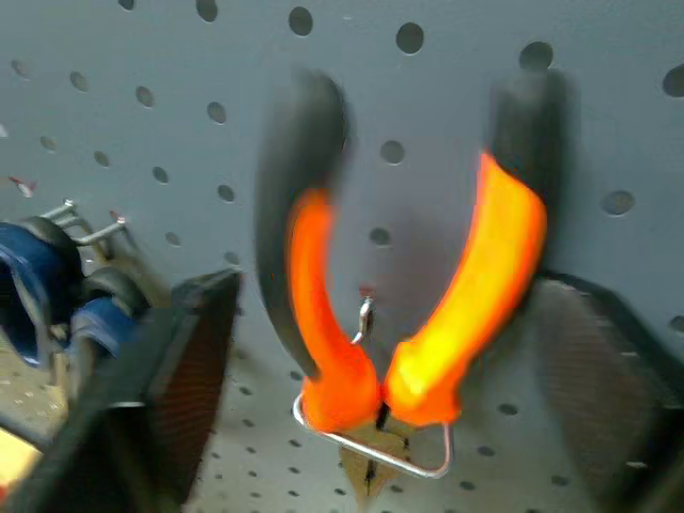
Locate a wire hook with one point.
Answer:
[374, 454]

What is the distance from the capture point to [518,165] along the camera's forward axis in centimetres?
8.0

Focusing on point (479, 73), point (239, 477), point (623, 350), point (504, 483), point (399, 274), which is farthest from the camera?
point (239, 477)

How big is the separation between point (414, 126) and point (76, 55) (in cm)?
10.3

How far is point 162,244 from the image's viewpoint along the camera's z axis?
157 millimetres

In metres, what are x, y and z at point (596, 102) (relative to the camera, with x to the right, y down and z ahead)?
(0.054, -0.033, 0.088)

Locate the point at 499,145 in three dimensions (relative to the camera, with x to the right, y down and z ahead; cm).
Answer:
(3.1, -2.1, 8.0)

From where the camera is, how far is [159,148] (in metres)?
0.133

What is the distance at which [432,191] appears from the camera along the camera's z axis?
110mm

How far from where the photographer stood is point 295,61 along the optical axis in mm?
105

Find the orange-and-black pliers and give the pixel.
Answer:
(436, 358)

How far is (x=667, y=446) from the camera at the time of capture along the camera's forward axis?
0.063 metres

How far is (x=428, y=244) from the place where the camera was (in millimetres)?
117

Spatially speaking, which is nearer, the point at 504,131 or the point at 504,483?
the point at 504,131

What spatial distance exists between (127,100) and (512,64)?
0.357 feet

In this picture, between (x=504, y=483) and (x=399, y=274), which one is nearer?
(x=399, y=274)

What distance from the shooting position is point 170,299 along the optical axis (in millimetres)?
78

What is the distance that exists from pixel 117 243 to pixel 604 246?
0.542 feet

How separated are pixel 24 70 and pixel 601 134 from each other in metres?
0.168
